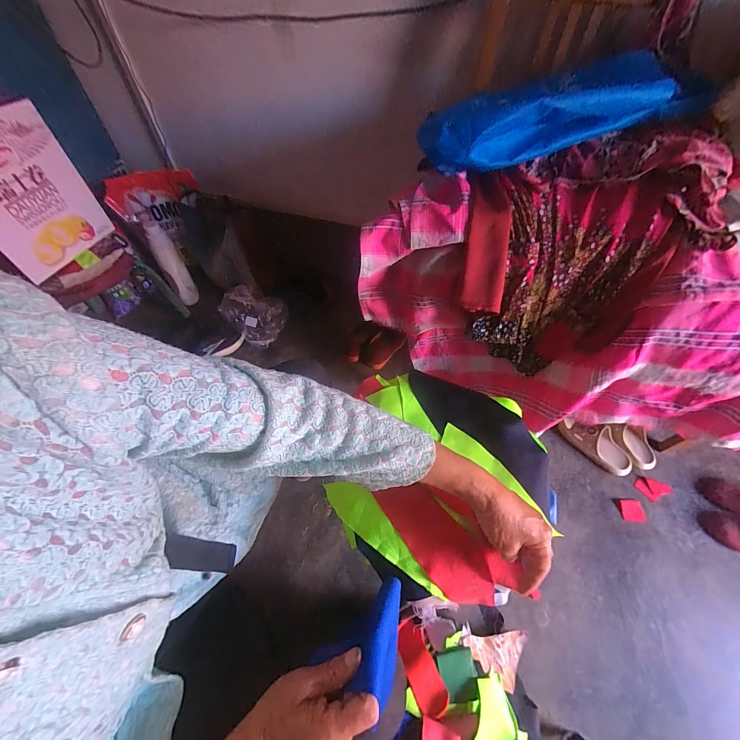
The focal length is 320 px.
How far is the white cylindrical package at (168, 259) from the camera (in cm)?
110.1
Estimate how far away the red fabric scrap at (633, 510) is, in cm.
83.0
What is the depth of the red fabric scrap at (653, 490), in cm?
87.1
